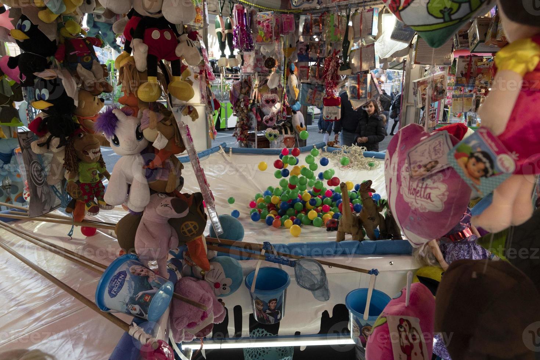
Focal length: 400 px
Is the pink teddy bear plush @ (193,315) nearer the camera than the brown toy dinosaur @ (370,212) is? yes
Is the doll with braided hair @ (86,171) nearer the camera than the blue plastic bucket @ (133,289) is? no
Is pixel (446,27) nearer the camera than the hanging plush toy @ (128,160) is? yes
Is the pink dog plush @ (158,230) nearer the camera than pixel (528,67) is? no
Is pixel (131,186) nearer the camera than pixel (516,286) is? no
